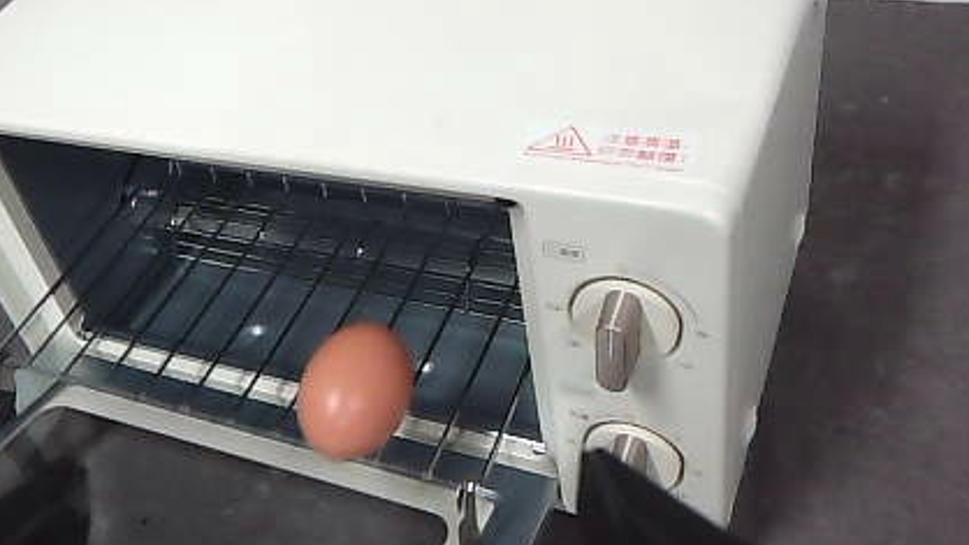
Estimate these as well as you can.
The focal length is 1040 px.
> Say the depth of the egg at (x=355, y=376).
393 millimetres
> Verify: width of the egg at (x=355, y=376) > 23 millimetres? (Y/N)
Y
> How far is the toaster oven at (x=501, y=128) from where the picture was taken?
354 millimetres
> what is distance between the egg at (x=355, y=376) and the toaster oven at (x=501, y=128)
109 millimetres
